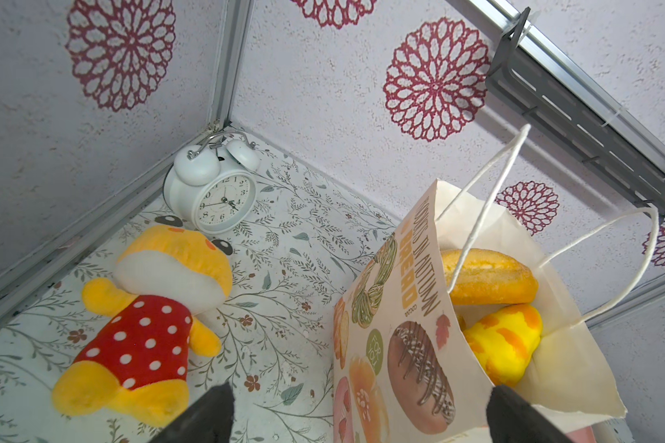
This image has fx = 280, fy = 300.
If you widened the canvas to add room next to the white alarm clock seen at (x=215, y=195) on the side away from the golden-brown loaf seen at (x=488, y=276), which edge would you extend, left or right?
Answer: left
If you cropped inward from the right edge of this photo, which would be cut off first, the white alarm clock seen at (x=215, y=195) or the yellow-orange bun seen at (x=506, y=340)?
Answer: the yellow-orange bun
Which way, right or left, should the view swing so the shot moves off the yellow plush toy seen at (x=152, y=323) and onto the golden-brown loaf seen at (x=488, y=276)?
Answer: right
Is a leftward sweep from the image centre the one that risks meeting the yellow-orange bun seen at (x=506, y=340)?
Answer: no
